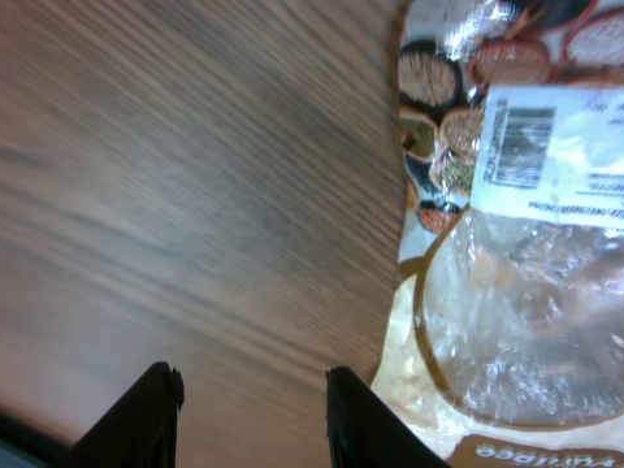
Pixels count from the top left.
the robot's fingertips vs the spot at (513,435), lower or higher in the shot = higher
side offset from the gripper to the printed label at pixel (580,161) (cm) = right: 8.8
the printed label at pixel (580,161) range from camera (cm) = 11.6
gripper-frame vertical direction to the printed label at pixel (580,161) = up
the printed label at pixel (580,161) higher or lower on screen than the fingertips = higher
